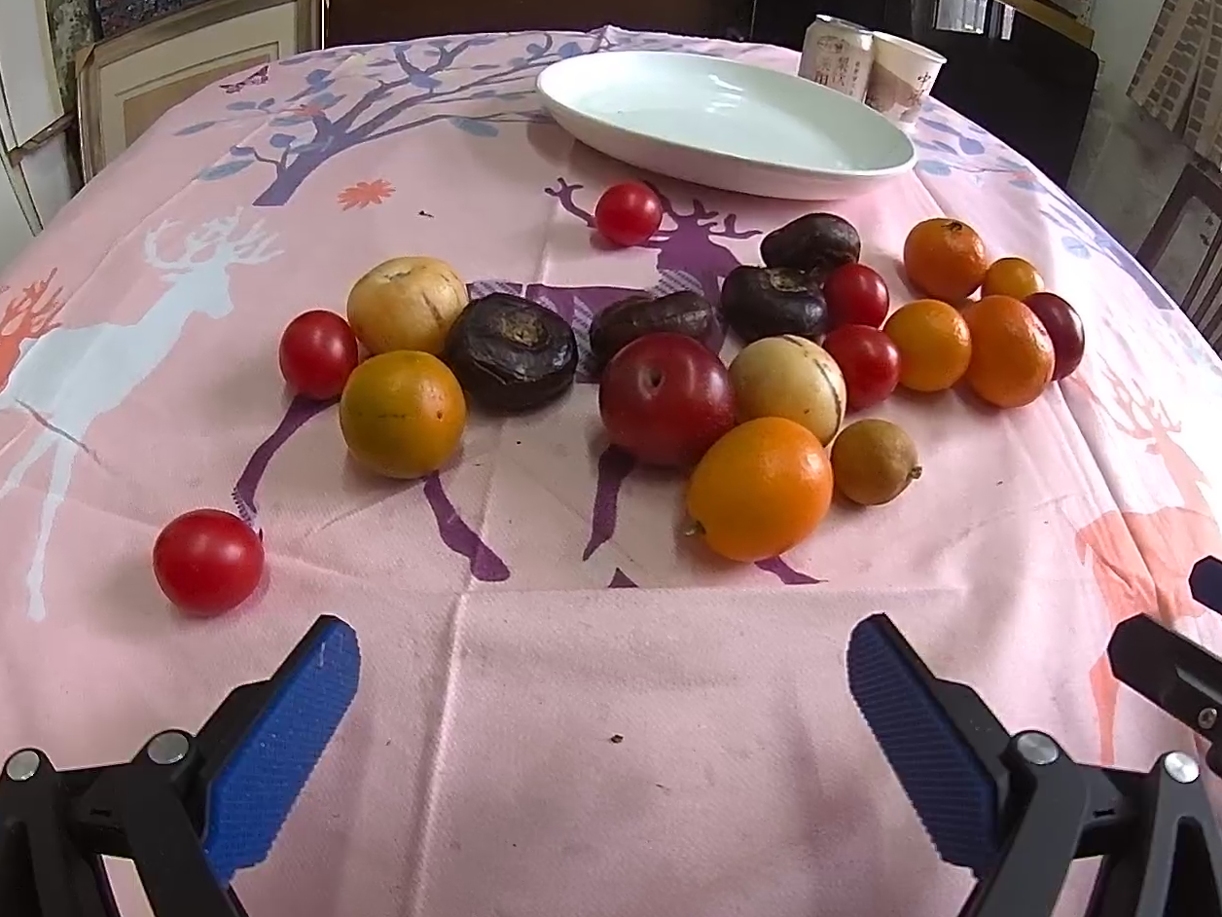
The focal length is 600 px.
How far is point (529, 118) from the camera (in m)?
0.369
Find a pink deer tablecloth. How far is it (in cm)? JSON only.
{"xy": [610, 739], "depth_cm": 12.9}
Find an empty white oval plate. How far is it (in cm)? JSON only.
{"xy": [723, 122], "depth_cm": 37.6}
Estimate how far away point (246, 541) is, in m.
0.138
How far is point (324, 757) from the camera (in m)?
0.118
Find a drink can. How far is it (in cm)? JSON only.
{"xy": [834, 55], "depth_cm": 40.4}
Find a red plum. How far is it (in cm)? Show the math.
Position in the image: (664, 396)
Opposite edges: (618, 446), (712, 351)
Size in pixels = √((712 - 618)² + (446 - 351)²) = 134 px
True size ≈ 3.8 cm
Distance from the camera = focal length · true size / size in pixels = 600 · 3.8 / 134 = 17.0 cm
